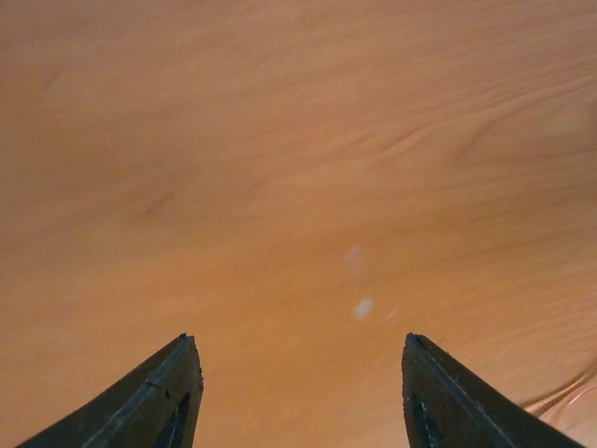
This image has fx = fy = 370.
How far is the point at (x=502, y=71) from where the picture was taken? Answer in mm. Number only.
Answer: 260
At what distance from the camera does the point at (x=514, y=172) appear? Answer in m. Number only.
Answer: 0.242
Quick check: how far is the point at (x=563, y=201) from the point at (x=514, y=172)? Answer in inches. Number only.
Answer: 1.4
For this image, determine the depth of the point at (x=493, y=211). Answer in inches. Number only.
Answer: 9.3
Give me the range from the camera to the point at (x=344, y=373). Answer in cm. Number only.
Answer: 20.9
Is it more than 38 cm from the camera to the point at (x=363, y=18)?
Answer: no
